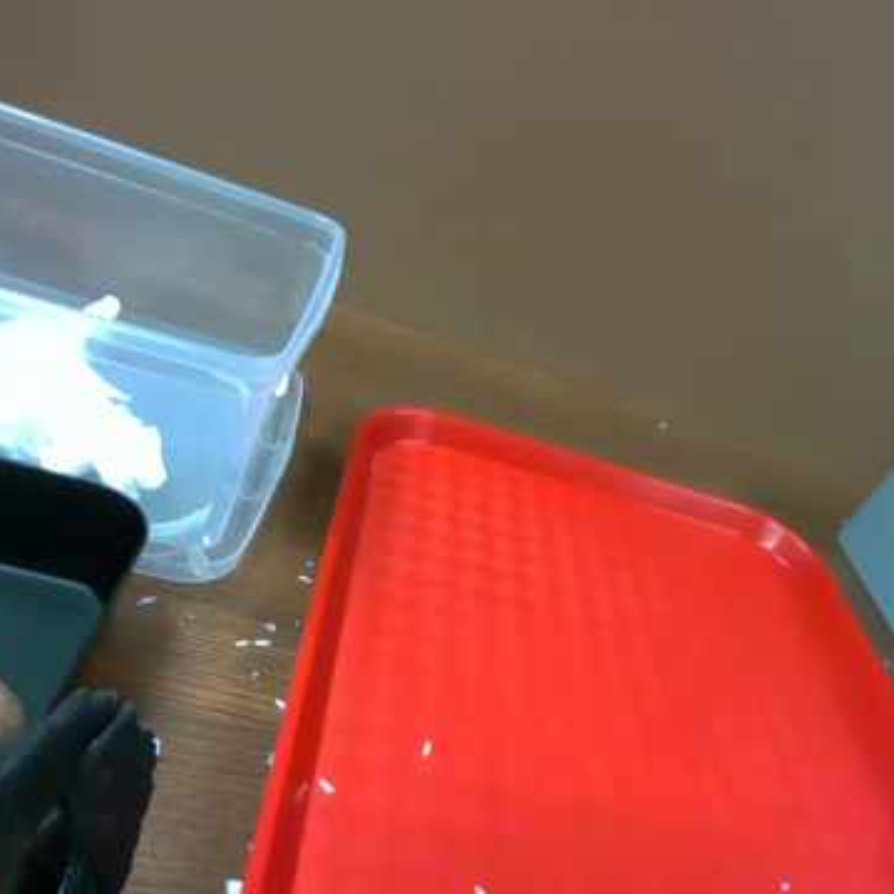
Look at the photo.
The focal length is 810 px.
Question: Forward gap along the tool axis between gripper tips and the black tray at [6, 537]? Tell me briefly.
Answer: 0.174 meters forward.

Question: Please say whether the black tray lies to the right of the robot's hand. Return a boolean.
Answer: false

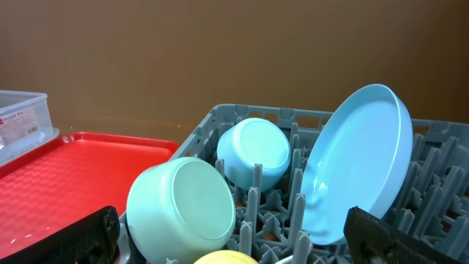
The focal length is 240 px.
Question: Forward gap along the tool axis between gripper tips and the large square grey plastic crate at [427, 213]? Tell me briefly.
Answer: 0.184 meters forward.

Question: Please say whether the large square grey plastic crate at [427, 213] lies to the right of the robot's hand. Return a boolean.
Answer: true

